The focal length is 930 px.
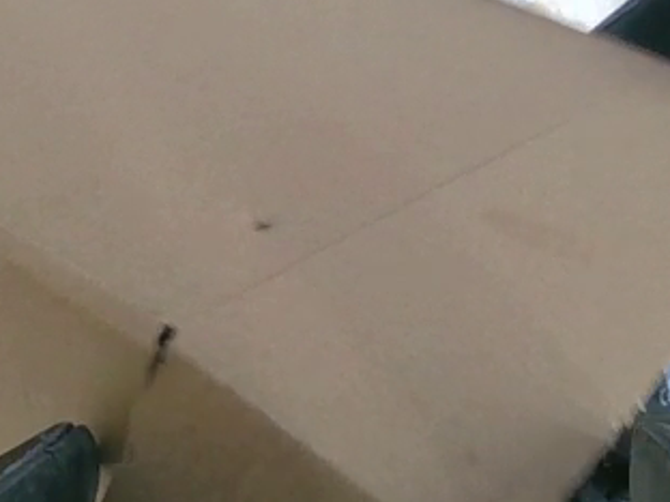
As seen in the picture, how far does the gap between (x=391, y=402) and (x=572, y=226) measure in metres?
0.084

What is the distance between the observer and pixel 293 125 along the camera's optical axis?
0.733 feet

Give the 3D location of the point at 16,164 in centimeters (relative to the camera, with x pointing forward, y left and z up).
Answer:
(18.1, 6.1, 1.6)

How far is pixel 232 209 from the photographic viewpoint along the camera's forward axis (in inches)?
7.20

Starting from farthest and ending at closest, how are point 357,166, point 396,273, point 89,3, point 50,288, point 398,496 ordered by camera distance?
point 89,3
point 357,166
point 396,273
point 50,288
point 398,496

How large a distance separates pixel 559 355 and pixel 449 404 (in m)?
0.029

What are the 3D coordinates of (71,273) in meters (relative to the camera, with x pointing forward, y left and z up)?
(0.152, 0.043, -0.004)

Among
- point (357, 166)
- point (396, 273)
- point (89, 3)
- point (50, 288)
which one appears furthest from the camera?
point (89, 3)

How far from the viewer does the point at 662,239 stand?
0.705ft

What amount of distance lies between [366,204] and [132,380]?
7.1 cm

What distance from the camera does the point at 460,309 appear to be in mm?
169

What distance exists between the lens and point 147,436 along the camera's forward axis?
5.68 inches

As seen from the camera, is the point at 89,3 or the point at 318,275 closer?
the point at 318,275

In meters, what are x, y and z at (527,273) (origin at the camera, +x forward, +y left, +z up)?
(0.185, -0.038, -0.005)

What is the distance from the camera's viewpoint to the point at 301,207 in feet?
0.620

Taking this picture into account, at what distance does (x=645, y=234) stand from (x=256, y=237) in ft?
0.311

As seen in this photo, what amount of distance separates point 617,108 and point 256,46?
111 millimetres

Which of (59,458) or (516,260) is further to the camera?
(516,260)

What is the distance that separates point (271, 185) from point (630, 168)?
0.105 m

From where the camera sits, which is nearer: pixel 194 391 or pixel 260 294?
pixel 194 391

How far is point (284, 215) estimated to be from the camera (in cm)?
18.5

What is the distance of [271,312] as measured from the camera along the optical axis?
156 mm

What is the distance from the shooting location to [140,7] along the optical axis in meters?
0.274
